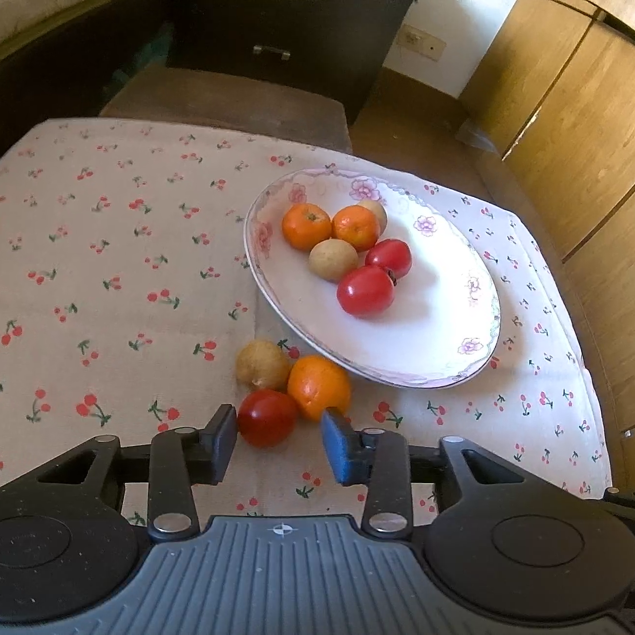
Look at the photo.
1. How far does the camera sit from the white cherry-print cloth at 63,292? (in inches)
7.4
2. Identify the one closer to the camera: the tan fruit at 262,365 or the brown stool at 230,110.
tan fruit
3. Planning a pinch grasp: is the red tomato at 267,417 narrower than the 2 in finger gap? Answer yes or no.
yes
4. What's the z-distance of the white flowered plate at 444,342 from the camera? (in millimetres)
230
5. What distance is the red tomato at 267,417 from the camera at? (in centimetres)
15.9
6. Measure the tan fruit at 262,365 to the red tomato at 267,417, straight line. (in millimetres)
28
